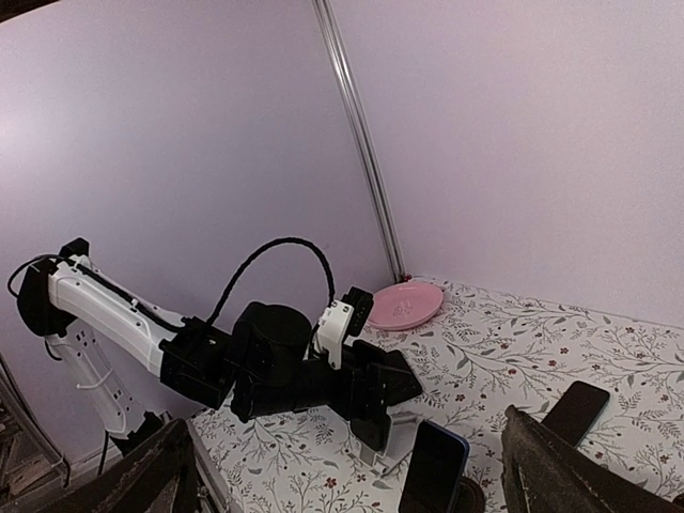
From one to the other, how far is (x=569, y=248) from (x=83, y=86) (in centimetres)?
101.4

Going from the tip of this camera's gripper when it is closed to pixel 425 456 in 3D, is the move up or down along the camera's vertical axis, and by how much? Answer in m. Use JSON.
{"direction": "down", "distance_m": 0.174}

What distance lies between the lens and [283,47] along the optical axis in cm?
78.5

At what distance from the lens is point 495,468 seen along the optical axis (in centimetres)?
40.3

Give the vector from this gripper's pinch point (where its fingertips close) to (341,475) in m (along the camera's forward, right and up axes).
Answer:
(0.380, -0.004, -0.275)

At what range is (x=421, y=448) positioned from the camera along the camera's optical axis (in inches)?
14.41

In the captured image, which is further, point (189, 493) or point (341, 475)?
point (341, 475)

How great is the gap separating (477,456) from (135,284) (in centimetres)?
69.2

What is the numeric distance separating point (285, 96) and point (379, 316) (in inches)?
22.70

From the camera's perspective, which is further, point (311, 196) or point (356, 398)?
point (311, 196)

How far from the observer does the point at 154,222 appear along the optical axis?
0.674m

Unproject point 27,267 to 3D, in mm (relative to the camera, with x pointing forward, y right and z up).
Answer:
(327, -385, -16)

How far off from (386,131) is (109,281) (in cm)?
72.8

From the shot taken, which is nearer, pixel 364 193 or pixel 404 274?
pixel 364 193

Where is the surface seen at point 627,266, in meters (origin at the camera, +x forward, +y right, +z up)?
(0.530, 0.525, -0.023)

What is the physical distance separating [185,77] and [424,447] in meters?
0.789

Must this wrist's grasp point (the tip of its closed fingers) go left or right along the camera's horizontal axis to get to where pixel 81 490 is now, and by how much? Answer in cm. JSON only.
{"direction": "left", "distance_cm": 5.7}

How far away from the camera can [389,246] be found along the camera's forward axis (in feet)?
3.404

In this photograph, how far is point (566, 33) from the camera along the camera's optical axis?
449 mm

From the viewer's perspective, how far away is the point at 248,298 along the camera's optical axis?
0.821 metres

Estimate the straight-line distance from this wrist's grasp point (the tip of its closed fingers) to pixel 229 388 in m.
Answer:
0.296

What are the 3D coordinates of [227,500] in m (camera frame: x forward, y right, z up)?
(0.462, -0.183, -0.387)

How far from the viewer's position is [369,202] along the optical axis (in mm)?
995

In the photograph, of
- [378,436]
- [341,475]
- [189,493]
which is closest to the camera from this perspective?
[189,493]

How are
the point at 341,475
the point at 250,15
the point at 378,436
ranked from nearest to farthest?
the point at 378,436 < the point at 341,475 < the point at 250,15

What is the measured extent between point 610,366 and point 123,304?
2.341 ft

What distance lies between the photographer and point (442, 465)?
33.7 cm
